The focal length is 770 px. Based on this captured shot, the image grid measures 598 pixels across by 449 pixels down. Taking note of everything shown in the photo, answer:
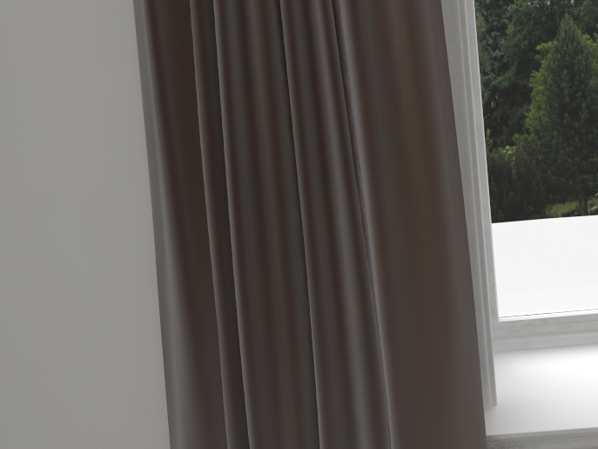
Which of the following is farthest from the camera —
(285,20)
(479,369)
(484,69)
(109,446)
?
(484,69)

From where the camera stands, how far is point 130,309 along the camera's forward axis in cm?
137

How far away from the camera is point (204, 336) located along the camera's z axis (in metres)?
1.25

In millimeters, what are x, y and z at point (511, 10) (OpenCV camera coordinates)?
(440, -444, 1582)

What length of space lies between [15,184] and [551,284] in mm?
1104

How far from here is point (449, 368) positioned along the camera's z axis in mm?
1197

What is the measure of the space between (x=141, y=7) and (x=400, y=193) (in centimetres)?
51

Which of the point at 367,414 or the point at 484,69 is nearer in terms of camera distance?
the point at 367,414

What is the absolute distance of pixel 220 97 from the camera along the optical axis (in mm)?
1157

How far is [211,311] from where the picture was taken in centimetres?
125

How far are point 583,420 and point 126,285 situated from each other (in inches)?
31.8

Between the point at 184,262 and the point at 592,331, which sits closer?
the point at 184,262

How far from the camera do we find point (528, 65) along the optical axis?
62.9 inches

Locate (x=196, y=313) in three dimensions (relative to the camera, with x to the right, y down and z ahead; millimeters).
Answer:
(-164, 141, 1238)

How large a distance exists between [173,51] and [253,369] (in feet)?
1.66

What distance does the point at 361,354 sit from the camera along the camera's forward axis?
1.19m

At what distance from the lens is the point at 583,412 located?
4.28 ft

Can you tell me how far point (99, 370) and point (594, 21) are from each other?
3.92 feet

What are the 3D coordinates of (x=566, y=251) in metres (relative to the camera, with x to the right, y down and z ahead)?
(0.57, 0.06, 1.65)

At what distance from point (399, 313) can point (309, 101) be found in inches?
13.8

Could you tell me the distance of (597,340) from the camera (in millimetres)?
1638

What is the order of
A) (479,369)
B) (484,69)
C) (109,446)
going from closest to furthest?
(479,369)
(109,446)
(484,69)

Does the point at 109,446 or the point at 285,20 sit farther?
the point at 109,446
